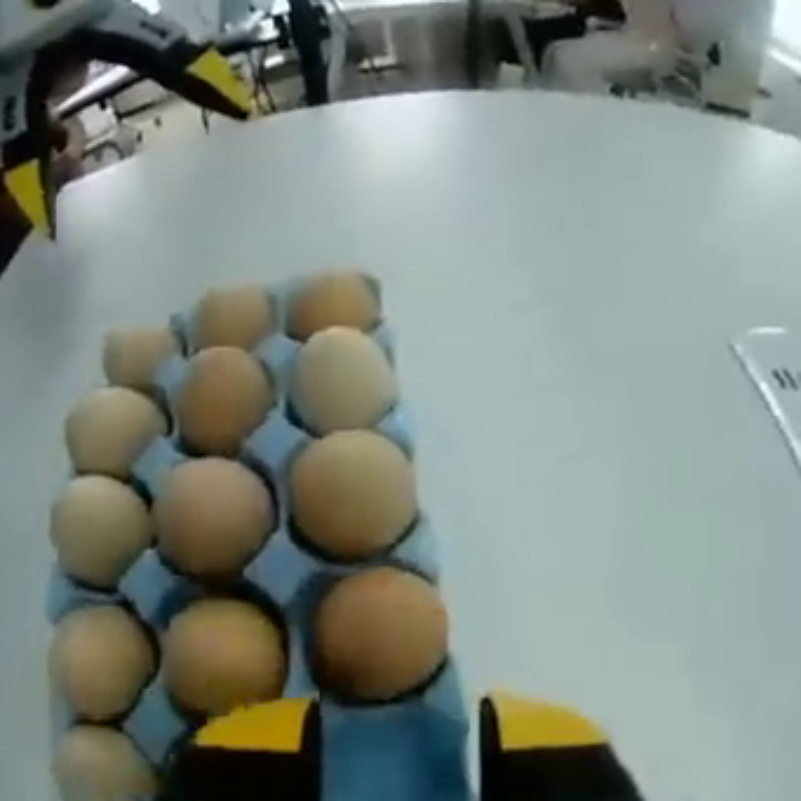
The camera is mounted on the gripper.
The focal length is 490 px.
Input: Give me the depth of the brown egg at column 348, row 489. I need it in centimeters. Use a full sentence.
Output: Along the camera's viewing axis, the brown egg at column 348, row 489 is 14.1 centimeters out.
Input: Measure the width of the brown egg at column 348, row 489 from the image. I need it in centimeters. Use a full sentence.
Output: Width-wise, the brown egg at column 348, row 489 comes in at 3.8 centimeters.
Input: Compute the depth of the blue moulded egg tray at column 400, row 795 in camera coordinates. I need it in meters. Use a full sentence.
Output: The distance between the lens and the blue moulded egg tray at column 400, row 795 is 0.119 meters.
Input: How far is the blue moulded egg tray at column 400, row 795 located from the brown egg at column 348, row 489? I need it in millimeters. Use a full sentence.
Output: The distance separating the blue moulded egg tray at column 400, row 795 and the brown egg at column 348, row 489 is roughly 91 millimeters.
